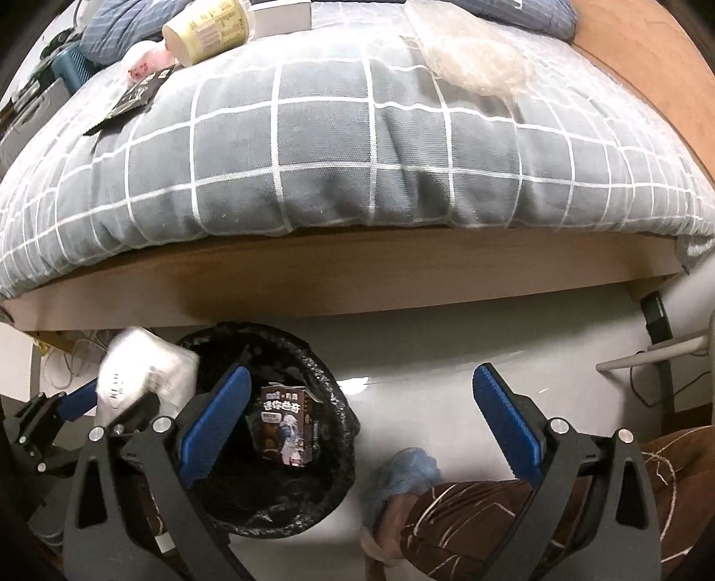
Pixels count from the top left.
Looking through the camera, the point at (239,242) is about 0.182m away.
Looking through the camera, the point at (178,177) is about 0.113m away.
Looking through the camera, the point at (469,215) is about 0.151m away.
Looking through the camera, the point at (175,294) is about 0.239m away.
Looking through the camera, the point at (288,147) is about 0.116m away.
